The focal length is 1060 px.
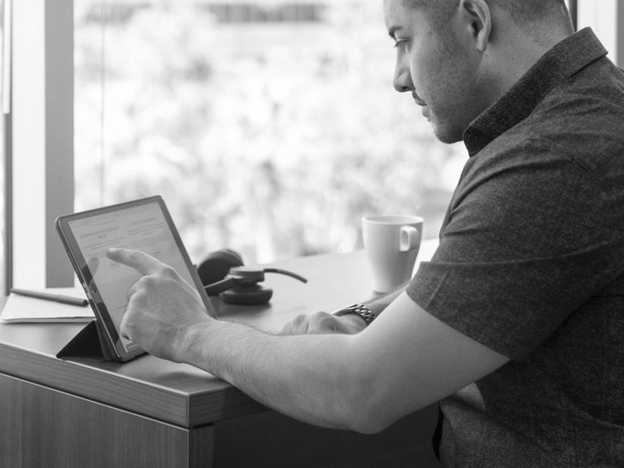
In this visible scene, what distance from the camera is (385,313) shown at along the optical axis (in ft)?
3.60

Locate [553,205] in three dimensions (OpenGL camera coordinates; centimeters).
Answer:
(23, 3, -104)

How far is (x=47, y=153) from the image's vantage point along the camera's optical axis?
6.81 ft

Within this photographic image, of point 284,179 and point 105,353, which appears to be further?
point 284,179

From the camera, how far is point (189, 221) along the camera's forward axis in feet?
8.36

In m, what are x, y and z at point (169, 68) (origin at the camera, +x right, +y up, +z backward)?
(-0.33, 0.39, -2.47)

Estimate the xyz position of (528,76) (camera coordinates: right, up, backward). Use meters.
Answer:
(0.23, 0.17, -1.17)

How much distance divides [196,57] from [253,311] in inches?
43.1

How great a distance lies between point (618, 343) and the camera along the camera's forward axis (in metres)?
1.10

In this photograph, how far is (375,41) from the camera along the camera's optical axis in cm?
291

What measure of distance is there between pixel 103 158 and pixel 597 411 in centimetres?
141

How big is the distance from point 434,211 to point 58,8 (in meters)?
1.42

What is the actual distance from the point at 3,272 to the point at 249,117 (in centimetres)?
77

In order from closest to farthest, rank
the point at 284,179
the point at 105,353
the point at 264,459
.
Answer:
the point at 105,353 → the point at 264,459 → the point at 284,179

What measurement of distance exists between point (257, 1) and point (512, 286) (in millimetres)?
1765

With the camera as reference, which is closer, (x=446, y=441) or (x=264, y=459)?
(x=446, y=441)

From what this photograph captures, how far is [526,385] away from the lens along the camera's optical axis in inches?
44.8

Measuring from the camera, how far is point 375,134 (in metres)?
2.94

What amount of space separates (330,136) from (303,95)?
14 centimetres

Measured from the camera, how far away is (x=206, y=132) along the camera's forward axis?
2.56 metres

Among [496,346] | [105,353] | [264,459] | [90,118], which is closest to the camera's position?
[496,346]

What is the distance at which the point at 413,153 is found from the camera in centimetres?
305

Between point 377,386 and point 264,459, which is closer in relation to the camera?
point 377,386
